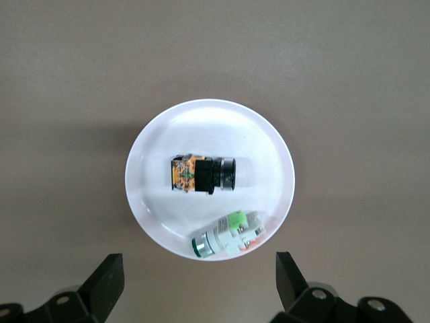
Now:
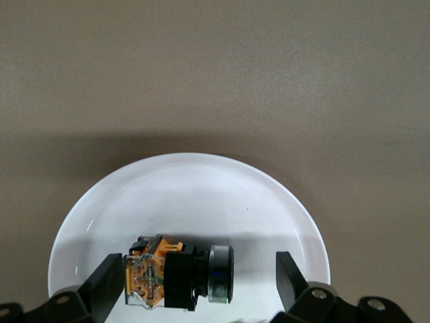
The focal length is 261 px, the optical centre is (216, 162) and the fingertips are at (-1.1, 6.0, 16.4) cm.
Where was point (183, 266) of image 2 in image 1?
[205, 166]
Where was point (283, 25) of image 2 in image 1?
[267, 18]
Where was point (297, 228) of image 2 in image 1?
[276, 149]
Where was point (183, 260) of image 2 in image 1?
[206, 164]
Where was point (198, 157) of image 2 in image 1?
[214, 102]
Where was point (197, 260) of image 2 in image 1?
[213, 164]
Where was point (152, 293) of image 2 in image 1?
[187, 183]
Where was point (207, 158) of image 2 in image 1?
[219, 102]
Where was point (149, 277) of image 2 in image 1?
[186, 174]
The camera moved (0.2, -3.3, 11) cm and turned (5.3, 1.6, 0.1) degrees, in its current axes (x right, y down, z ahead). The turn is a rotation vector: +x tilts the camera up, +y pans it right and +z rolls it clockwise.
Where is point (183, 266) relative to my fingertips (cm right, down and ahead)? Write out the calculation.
In image 1: (205, 166)
Lens distortion: small
With the camera's turn undone = (205, 166) rotated by (-5.3, -1.6, -0.1) degrees = (198, 190)
Disparity in y = 190 - 266 = -76 px
Pixels from centre = 190 - 162 = 28 px
Depth = (focal length * move down - pixels from centre * move ahead) / disparity = (261 * (-3.3) - 28 * 11) / (-76) = (-861.3 - 308) / (-76) = -1169.3 / (-76) = 15.4 cm
Right of the camera = (x - centre x) * depth / focal length = (183 - 216) * 15.4 / 261 = -1.9 cm
Down from the camera = (y - centre y) * depth / focal length = (266 - 162) * 15.4 / 261 = 6.1 cm
From the fingertips = (right, down, depth) - fingertips = (-1.9, 6.1, 15.4) - (-1.1, 6.0, 16.4) = (-0.8, 0.1, -1.0) cm
Would the fingertips close on that exact spot? yes
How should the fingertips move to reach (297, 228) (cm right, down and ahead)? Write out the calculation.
In image 1: (276, 149)
Lens distortion: small
With the camera's turn undone = (276, 149) rotated by (-5.3, -1.6, -0.1) degrees = (268, 173)
Disparity in y = 173 - 228 = -55 px
Pixels from centre = 173 - 162 = 11 px
Depth = (focal length * move down - pixels from centre * move ahead) / disparity = (261 * (-3.3) - 11 * 11) / (-55) = (-861.3 - 121) / (-55) = -982.3 / (-55) = 17.9 cm
Right of the camera = (x - centre x) * depth / focal length = (297 - 216) * 17.9 / 261 = 5.6 cm
Down from the camera = (y - centre y) * depth / focal length = (228 - 162) * 17.9 / 261 = 4.5 cm
From the fingertips = (right, down, depth) - fingertips = (5.6, 4.5, 17.9) - (-1.1, 6.0, 16.4) = (6.7, -1.5, 1.5) cm
Would the fingertips close on that exact spot? no
